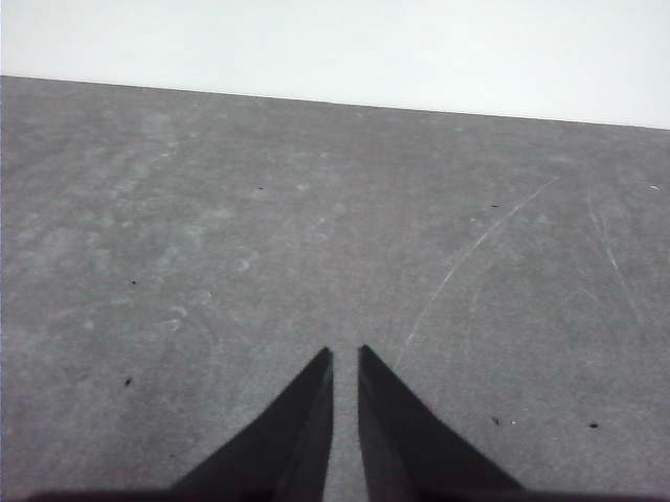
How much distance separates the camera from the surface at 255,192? In this image, the depth of the surface at 255,192 is roughly 445 millimeters.
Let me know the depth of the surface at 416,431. The depth at the surface at 416,431 is 81 millimeters.
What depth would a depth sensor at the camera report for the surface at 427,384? The camera is separated from the surface at 427,384 by 269 millimeters.
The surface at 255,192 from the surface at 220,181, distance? The surface at 255,192 and the surface at 220,181 sit about 41 millimeters from each other.
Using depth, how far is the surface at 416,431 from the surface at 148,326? A string stretched from the surface at 416,431 to the surface at 148,326 would measure 246 millimeters.
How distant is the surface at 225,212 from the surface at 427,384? distance from the surface at 427,384 to the surface at 225,212 is roughly 234 millimeters
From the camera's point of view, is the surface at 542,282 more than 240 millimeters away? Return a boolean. true
